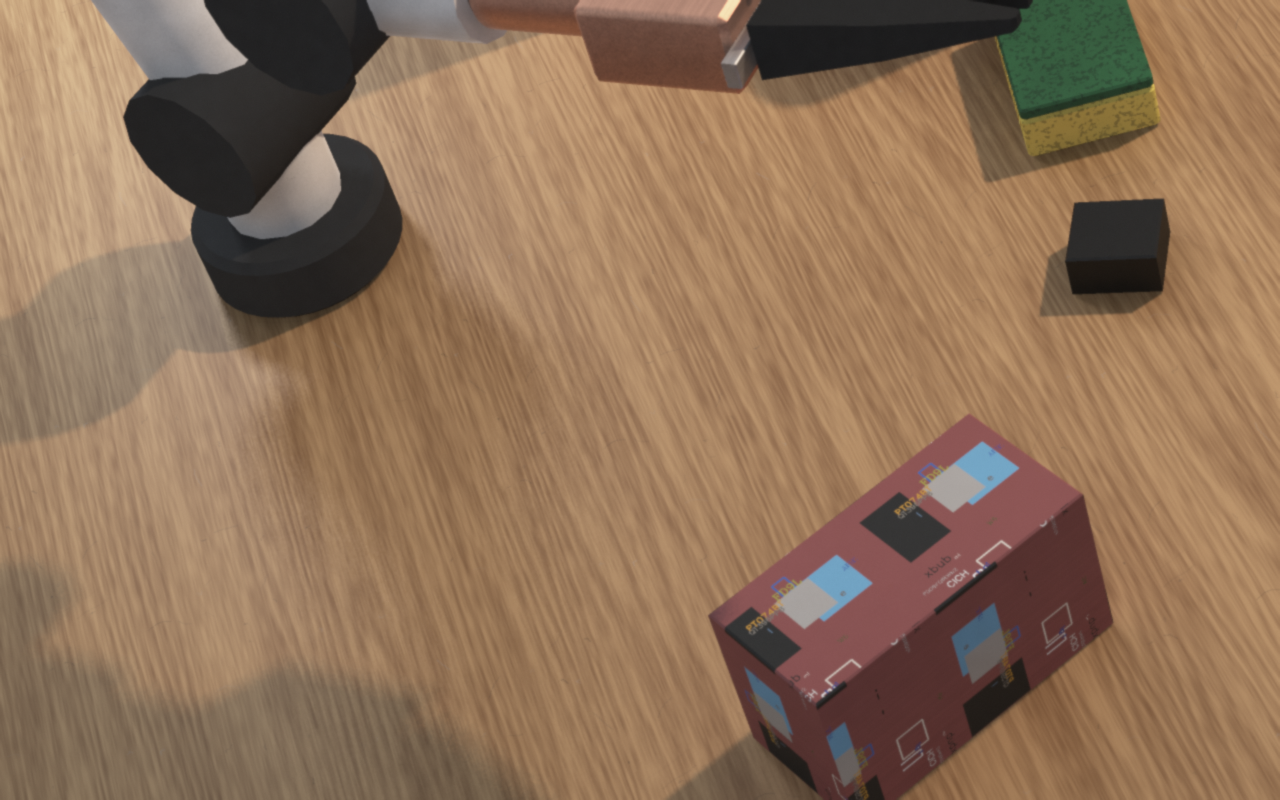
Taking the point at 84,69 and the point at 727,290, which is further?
the point at 84,69

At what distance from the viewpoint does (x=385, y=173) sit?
147.7cm

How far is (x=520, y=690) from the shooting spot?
4.188ft

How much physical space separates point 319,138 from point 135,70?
0.219 m

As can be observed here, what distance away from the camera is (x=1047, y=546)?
1.174m

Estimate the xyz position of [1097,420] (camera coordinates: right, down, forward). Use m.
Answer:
(0.184, 0.008, 1.297)

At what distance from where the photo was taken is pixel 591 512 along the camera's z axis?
4.375 ft

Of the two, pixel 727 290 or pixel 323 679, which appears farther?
pixel 727 290

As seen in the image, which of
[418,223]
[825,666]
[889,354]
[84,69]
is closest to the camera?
[825,666]

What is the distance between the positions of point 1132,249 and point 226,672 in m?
0.411

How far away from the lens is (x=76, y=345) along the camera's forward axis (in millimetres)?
1490

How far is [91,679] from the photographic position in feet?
4.398

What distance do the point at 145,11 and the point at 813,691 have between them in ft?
1.470

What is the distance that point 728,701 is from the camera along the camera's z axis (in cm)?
124.6

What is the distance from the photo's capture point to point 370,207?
1.453 m

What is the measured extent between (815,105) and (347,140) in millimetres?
216

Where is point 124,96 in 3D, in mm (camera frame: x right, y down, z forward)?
(-258, -152, 1613)

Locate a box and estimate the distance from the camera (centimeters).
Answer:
(915, 616), 115.1 centimeters
